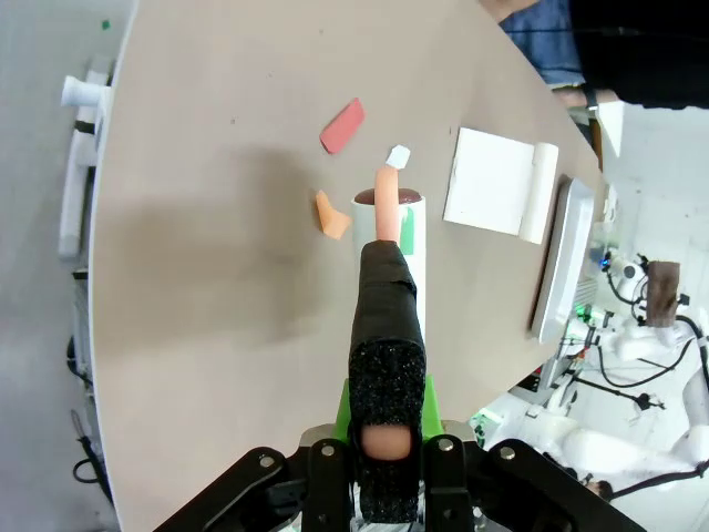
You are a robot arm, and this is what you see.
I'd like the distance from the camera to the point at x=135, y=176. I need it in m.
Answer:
I'd estimate 0.186 m.
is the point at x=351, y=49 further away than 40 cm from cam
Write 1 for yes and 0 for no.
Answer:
0
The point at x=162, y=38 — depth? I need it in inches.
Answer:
It's 6.6 in away.
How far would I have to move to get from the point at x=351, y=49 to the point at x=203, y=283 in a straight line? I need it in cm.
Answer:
Approximately 20.2 cm.
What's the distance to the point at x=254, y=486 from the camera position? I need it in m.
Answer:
It's about 0.087 m away.
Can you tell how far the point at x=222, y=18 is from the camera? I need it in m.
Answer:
0.189 m or so.
